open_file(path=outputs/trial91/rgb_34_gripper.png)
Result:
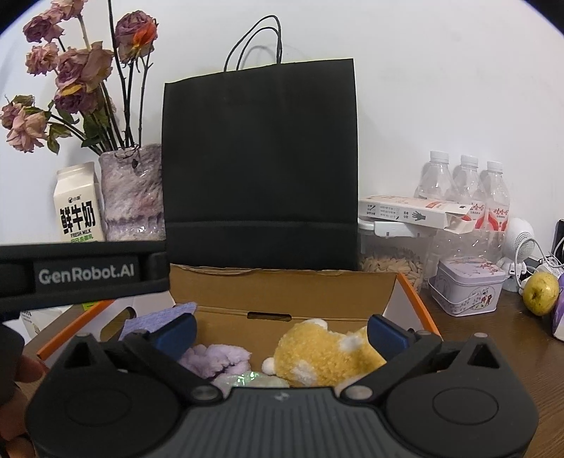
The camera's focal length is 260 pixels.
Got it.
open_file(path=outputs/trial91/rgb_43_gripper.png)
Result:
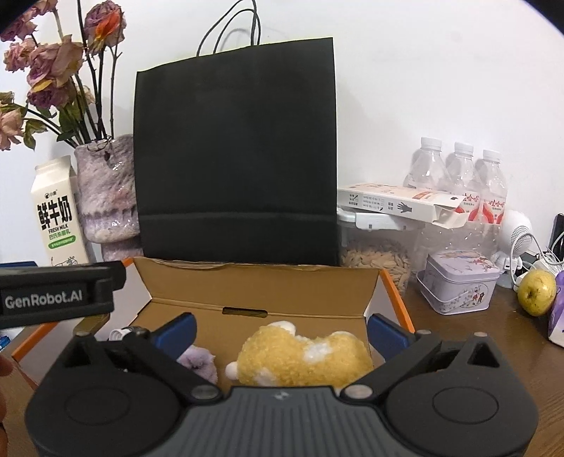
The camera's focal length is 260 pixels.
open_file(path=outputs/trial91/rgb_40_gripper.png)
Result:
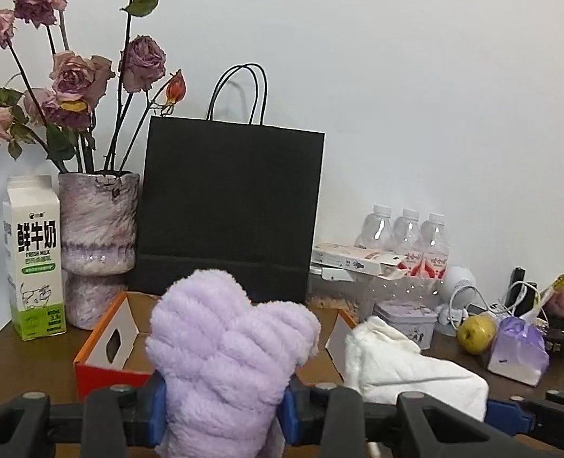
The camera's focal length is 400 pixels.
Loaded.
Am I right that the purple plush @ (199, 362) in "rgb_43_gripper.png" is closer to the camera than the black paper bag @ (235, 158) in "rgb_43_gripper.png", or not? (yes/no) Yes
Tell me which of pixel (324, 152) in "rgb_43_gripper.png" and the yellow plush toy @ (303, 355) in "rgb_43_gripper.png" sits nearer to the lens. yellow plush toy @ (303, 355) in "rgb_43_gripper.png"
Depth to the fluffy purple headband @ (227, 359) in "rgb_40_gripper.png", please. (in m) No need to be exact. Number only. 0.12
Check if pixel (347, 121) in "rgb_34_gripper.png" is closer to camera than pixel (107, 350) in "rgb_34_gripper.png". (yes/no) No
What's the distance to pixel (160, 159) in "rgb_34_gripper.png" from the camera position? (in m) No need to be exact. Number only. 0.33
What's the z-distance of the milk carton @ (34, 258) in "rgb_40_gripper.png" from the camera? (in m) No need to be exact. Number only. 0.47
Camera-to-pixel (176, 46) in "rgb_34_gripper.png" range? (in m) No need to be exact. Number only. 0.34
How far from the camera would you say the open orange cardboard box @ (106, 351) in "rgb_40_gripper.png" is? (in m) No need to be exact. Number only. 0.41
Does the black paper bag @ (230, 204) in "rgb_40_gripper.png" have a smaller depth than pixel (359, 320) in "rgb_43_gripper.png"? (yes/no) No
